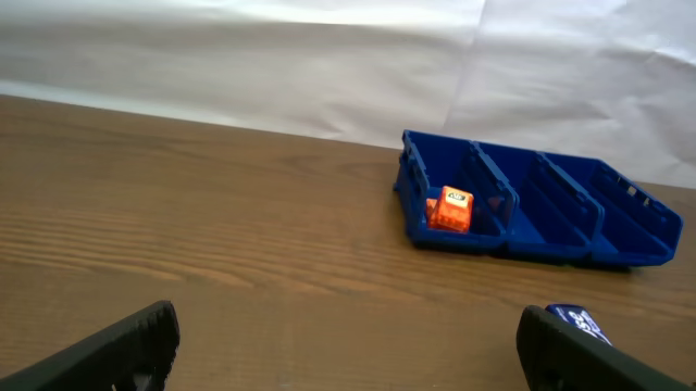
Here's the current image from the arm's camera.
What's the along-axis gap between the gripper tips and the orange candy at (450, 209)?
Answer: about 28.2 cm
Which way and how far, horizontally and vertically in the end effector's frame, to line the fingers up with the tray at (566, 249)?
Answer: right 23.3 cm, down 15.1 cm
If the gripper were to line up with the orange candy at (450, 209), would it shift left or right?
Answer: right
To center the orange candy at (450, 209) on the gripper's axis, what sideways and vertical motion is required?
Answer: right 10.5 cm, down 11.4 cm
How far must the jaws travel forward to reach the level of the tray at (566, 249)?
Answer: about 26.5 cm
